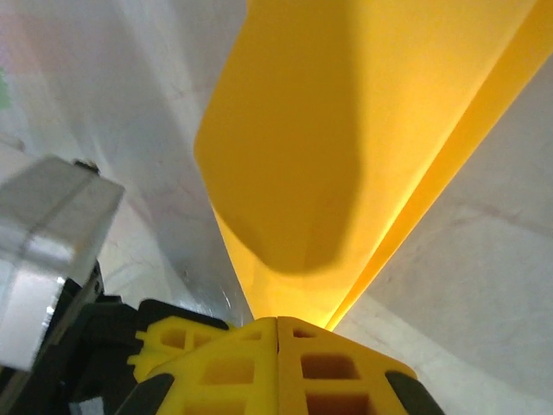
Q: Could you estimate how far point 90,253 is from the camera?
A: About 8.8 cm.
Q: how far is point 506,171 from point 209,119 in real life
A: About 8.9 cm.
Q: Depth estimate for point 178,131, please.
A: About 13.9 cm.
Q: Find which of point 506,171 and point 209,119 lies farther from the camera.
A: Point 209,119.
